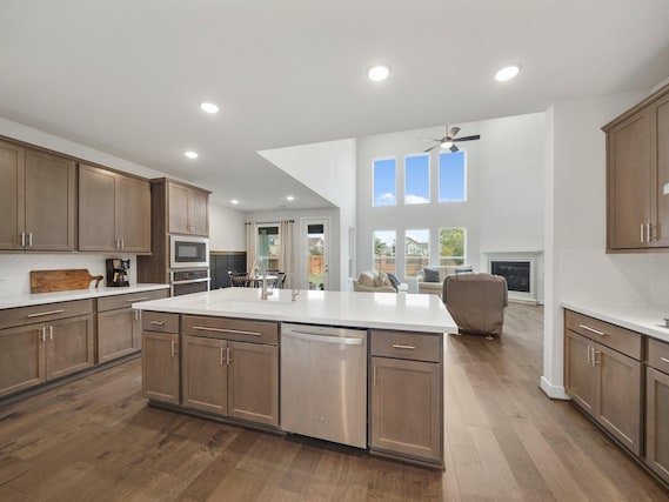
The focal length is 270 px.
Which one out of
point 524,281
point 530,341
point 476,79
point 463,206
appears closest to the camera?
point 476,79

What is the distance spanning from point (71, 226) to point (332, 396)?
10.7 ft

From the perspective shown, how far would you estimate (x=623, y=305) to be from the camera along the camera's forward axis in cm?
225

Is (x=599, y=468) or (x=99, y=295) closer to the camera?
(x=599, y=468)

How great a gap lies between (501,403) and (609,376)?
792 mm

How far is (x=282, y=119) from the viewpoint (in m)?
2.63

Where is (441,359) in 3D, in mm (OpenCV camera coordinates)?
(615, 623, 1598)

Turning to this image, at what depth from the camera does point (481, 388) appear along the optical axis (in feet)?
8.64

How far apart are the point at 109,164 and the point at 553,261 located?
200 inches

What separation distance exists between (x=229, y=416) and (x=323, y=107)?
2620 mm

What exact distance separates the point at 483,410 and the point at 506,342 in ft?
7.05

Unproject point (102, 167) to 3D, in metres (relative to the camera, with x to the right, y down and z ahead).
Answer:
(-2.74, -0.99, 3.19)

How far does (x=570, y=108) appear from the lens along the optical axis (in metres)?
2.37

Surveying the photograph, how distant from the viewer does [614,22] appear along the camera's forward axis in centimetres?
154

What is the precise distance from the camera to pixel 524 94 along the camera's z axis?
7.41ft

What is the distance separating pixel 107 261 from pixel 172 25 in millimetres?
3238

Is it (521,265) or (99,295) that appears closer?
(99,295)

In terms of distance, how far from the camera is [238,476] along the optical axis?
157 centimetres

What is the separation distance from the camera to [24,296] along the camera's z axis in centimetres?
265

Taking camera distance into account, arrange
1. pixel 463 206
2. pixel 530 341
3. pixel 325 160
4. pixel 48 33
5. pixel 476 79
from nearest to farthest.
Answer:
1. pixel 48 33
2. pixel 476 79
3. pixel 530 341
4. pixel 325 160
5. pixel 463 206

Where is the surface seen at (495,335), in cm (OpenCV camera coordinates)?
(248, 131, 429)

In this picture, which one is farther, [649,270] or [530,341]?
[530,341]

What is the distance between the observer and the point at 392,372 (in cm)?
166
